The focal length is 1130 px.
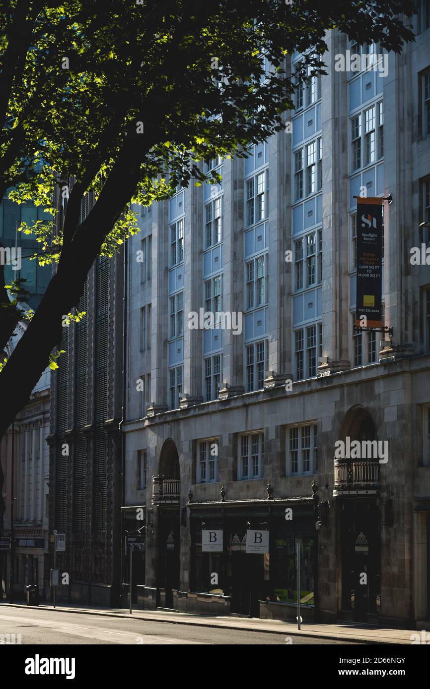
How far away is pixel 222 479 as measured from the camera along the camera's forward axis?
165 ft

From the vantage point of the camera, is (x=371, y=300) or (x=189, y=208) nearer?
(x=371, y=300)

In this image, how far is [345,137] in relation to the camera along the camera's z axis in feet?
140

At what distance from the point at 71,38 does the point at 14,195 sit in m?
4.01

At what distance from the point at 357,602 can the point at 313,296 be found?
12.1 m

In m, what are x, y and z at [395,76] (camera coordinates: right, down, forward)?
(6.20, -9.20, 38.72)

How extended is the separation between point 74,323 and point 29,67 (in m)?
54.5

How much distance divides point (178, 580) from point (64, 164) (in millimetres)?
36399

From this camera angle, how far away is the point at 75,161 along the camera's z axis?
819 inches

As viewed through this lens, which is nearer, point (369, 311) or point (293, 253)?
point (369, 311)

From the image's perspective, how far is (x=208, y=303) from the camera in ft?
178

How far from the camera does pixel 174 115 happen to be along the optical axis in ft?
59.0

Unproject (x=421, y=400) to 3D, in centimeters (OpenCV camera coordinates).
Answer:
(666, 182, 3647)

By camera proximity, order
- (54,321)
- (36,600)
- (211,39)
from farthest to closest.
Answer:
(36,600), (211,39), (54,321)

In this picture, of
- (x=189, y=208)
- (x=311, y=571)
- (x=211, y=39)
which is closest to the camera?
(x=211, y=39)

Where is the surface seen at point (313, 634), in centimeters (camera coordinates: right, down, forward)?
(298, 879, 3422)

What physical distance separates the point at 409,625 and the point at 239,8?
23392 mm

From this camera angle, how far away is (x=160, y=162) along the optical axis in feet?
69.3

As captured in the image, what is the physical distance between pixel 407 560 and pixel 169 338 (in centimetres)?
2554

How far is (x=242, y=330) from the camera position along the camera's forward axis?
50.6 metres

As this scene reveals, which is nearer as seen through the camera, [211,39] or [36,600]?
[211,39]

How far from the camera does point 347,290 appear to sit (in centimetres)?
4188

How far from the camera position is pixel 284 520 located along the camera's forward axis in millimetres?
44719
